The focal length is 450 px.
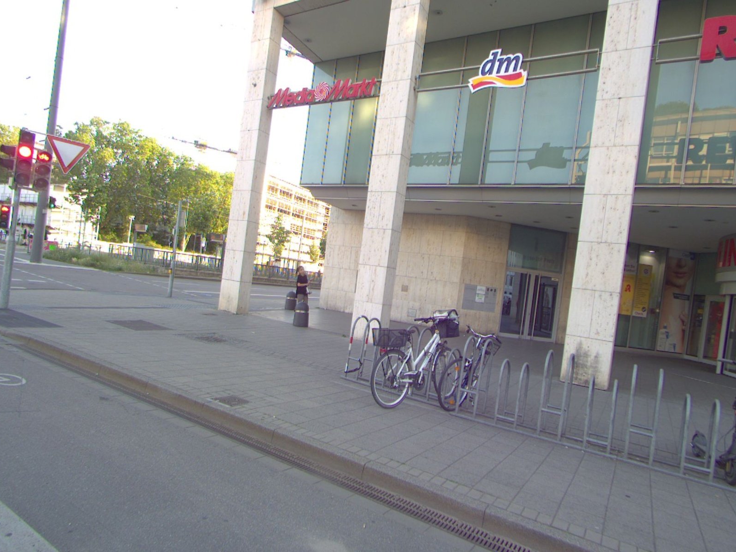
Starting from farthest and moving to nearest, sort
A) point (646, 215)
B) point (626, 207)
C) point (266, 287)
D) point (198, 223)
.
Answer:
point (198, 223) → point (266, 287) → point (646, 215) → point (626, 207)

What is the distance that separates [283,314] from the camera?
15.6 meters

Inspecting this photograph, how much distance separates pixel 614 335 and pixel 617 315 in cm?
37

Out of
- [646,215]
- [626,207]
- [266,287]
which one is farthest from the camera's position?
[266,287]

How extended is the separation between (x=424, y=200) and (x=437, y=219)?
243 centimetres

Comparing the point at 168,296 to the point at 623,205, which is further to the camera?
the point at 168,296

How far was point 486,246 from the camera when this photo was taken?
55.7 feet

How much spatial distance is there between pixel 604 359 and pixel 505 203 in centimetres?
619

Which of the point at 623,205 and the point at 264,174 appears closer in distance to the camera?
the point at 623,205

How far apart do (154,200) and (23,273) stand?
67.4 m

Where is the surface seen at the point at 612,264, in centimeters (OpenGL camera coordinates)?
(471, 21, -881)

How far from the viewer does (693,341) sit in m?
18.5

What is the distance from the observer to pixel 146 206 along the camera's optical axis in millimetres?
78687

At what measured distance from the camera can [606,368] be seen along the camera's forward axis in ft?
28.6

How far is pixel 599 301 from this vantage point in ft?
29.1

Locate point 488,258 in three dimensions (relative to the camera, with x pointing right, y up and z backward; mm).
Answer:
(4489, 622, -16972)

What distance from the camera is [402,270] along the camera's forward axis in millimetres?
17877

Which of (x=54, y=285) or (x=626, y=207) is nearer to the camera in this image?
(x=626, y=207)

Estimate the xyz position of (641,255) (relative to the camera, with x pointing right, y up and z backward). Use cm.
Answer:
(1079, 75, -1799)

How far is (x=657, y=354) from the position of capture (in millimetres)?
18182

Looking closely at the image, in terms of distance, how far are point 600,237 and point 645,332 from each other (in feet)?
46.5

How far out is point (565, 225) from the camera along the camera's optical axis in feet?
52.4

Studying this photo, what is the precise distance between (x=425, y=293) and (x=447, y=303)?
94 cm
